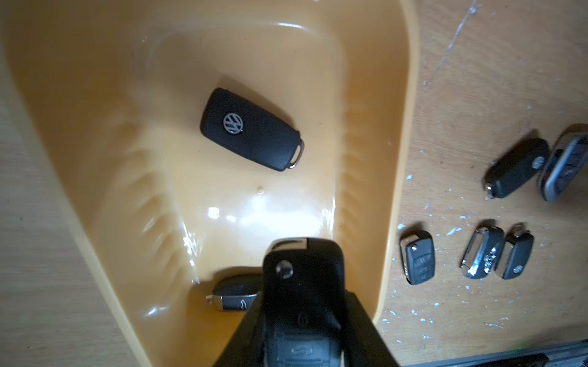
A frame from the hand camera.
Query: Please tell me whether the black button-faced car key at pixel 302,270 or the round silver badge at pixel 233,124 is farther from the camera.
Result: The round silver badge is the farther one.
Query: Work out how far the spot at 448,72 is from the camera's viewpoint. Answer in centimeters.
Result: About 17.6 cm.
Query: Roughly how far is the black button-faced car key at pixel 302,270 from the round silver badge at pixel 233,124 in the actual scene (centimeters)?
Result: Straight line: 10.0 cm.
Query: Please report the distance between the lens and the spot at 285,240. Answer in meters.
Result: The depth is 0.079 m.
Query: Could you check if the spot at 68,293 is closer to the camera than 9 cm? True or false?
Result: False.
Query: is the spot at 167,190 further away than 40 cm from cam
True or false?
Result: False.
